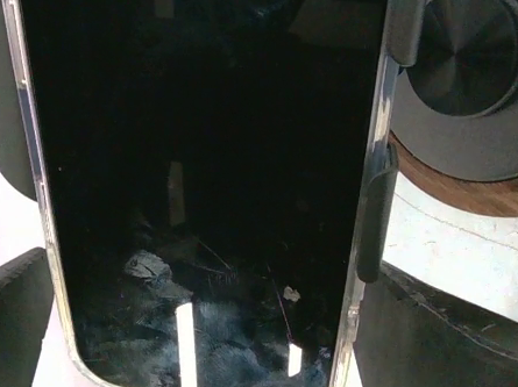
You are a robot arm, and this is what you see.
Q1. Current distance from fingertips to the dark phone at (x=204, y=22) in inches?
A1. About 3.0 inches.

